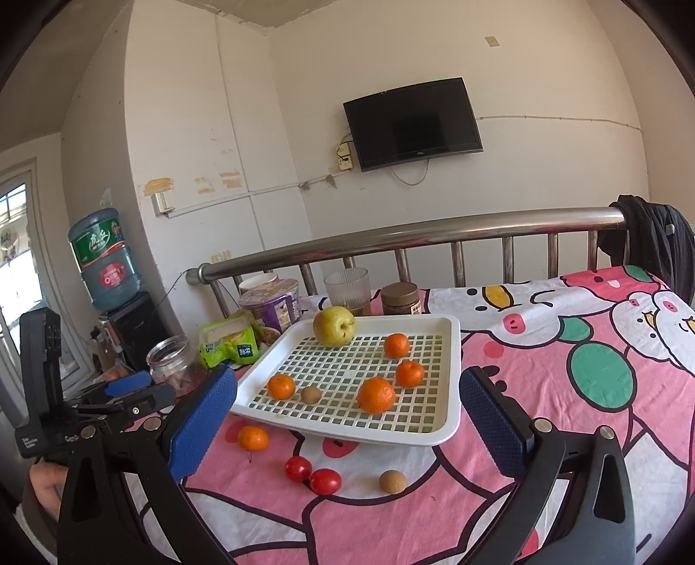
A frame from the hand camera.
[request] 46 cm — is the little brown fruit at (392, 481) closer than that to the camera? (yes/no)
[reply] yes
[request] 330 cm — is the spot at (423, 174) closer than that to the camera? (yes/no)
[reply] yes
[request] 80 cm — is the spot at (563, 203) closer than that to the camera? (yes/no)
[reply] no
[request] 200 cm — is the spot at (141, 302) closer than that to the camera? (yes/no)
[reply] yes
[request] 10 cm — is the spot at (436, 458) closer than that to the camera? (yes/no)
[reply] no
